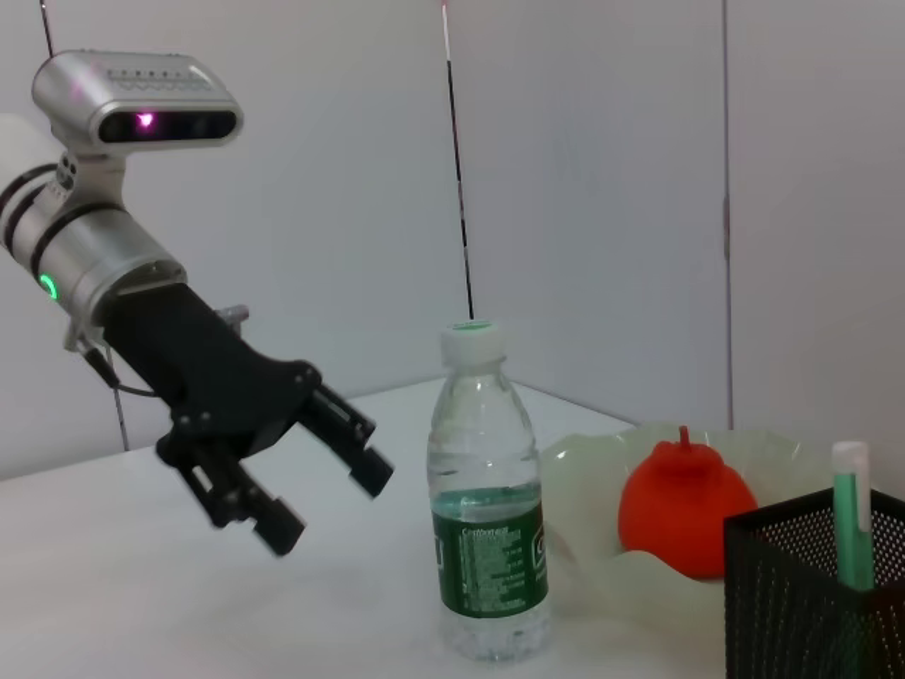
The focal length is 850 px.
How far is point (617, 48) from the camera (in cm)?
71.4
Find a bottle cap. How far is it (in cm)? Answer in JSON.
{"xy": [473, 343], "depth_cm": 42.4}
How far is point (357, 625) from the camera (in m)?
0.504
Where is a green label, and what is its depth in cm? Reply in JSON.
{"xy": [491, 565], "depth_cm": 43.4}
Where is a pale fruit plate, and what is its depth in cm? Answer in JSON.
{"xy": [601, 579], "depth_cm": 46.4}
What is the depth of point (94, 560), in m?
0.622
